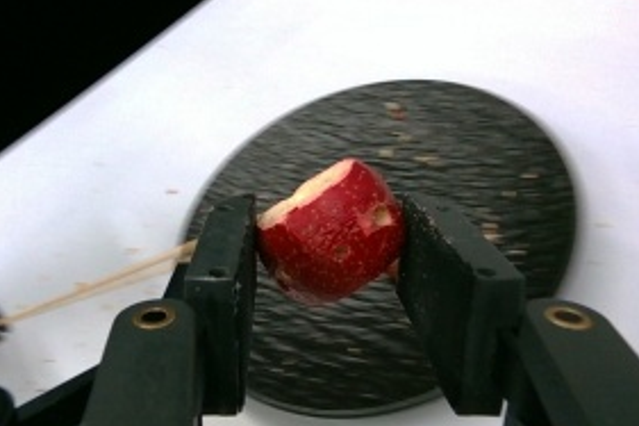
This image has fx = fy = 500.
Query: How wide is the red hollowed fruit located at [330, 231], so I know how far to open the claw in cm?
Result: 2.7
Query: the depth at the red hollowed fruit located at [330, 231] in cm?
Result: 8.8
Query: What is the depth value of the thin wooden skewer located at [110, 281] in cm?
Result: 33.0
